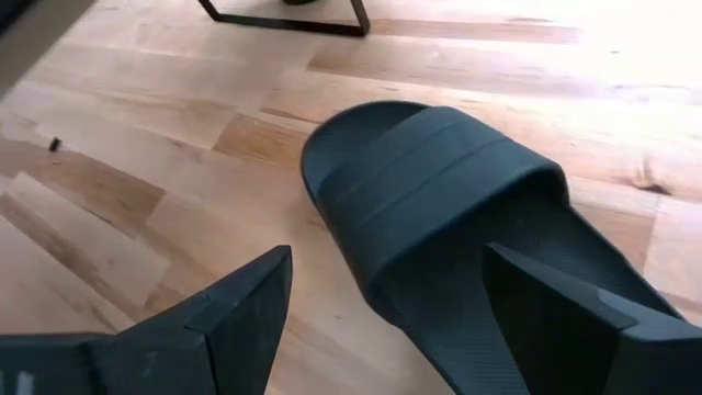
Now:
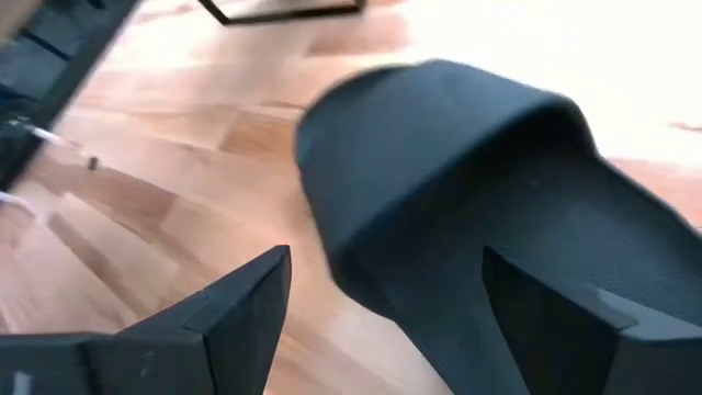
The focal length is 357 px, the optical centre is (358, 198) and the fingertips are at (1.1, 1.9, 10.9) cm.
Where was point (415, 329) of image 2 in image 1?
[421, 336]
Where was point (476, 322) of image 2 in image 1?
[474, 329]
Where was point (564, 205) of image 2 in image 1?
[539, 241]
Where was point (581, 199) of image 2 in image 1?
[552, 237]
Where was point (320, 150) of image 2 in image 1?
[345, 181]
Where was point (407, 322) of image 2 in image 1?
[414, 326]
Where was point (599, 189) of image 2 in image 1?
[566, 231]
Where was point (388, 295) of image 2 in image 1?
[399, 307]
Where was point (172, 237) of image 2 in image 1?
[160, 234]
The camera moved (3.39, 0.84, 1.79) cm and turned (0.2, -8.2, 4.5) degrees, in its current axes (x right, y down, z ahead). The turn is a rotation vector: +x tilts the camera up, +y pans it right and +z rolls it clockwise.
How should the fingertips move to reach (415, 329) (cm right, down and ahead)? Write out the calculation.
Same point in image 1: (421, 336)
Lens distortion: small
Corrected for the turn = (421, 336) rotated by (-0.2, 8.2, -4.5) degrees = (487, 335)
Disparity in x = 487 - 415 = 72 px
Pixels from centre = 487 - 358 = 129 px
Depth = (focal length * move right - pixels from centre * move ahead) / disparity = (357 * 3.39 - 129 * 1.79) / 72 = (1210.23 - 230.91) / 72 = 979.32 / 72 = 13.6 cm
Right of the camera = (x - centre x) * depth / focal length = (415 - 358) * 13.6 / 357 = 2.2 cm
Down from the camera = (y - centre y) * depth / focal length = (329 - 198) * 13.6 / 357 = 5.0 cm
Offset = (right, down, depth) - fingertips = (2.2, 5.0, 13.6) - (1.1, 1.9, 10.9) = (1.1, 3.1, 2.7) cm
Between the fingers? no
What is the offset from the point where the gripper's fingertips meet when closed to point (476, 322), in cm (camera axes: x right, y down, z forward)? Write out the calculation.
Same point in image 1: (474, 329)
Lens distortion: small
Corrected for the turn = (474, 329) rotated by (-0.2, 8.2, -4.5) degrees = (545, 326)
Disparity in x = 545 - 476 = 69 px
Pixels from centre = 545 - 358 = 187 px
Depth = (focal length * move right - pixels from centre * move ahead) / disparity = (357 * 3.39 - 187 * 1.79) / 69 = (1210.23 - 334.73) / 69 = 875.5 / 69 = 12.7 cm
Right of the camera = (x - centre x) * depth / focal length = (476 - 358) * 12.7 / 357 = 4.2 cm
Down from the camera = (y - centre y) * depth / focal length = (322 - 198) * 12.7 / 357 = 4.4 cm
Offset = (right, down, depth) - fingertips = (4.2, 4.4, 12.7) - (1.1, 1.9, 10.9) = (3.1, 2.5, 1.8) cm
Between the fingers? no
